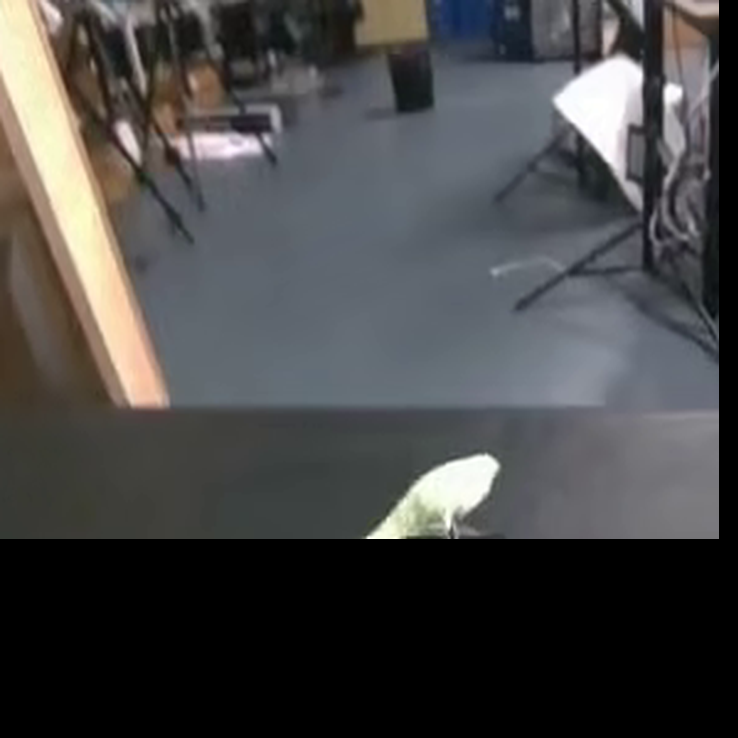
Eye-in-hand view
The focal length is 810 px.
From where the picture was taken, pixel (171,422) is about 0.42 metres away.
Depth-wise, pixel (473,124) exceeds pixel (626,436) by 4.07 metres.
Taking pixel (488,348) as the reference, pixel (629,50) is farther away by 1.44 metres.
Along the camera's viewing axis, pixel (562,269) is 2.49 metres out.
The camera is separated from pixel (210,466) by 0.38 metres.
